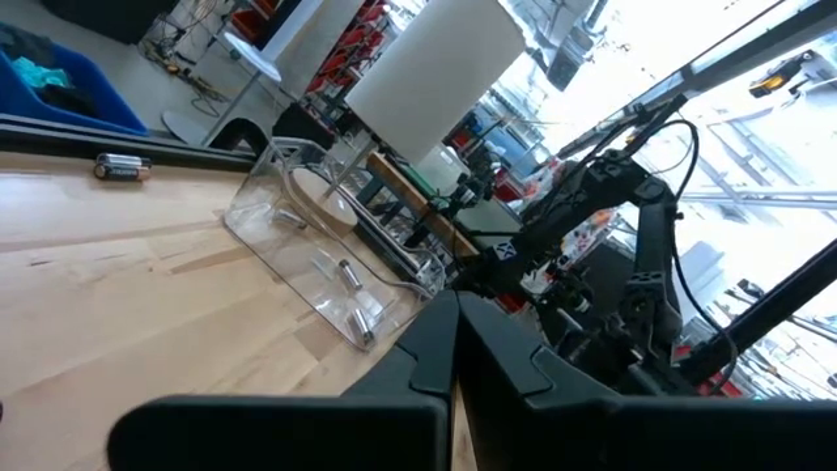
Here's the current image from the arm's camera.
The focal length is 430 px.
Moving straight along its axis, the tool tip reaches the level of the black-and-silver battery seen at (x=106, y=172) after 27 cm.
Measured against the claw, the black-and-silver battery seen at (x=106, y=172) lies left.
